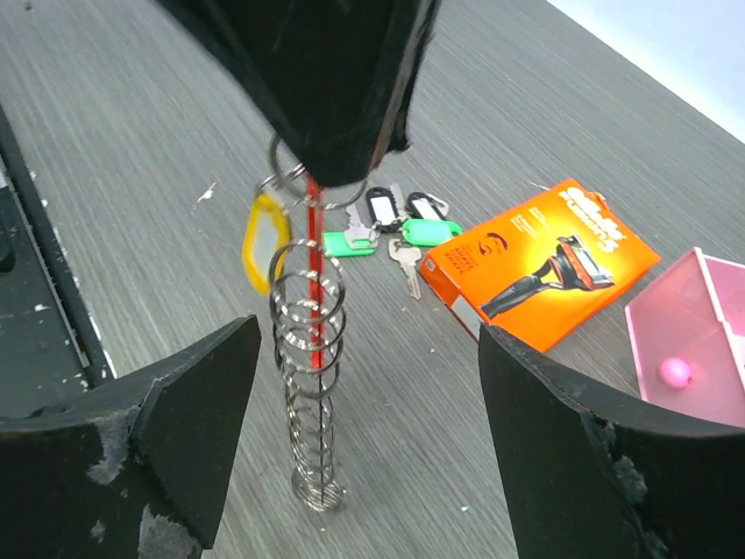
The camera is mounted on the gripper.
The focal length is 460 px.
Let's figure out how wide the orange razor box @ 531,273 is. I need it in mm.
98 millimeters

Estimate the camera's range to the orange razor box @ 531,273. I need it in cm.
32.3 centimeters

